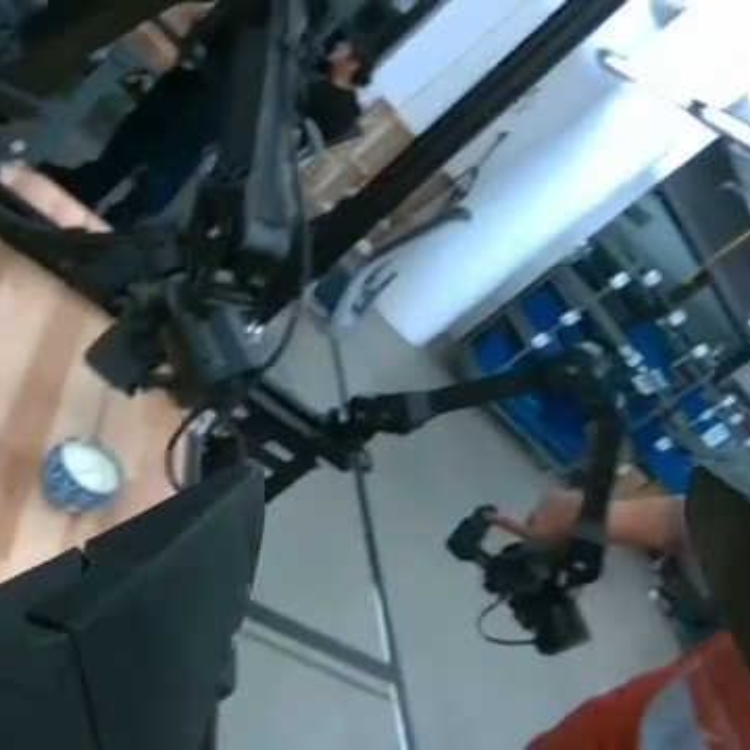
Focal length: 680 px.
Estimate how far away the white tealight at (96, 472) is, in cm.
52.2
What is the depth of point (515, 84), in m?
0.69
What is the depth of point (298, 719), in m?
1.71
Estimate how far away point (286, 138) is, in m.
0.55
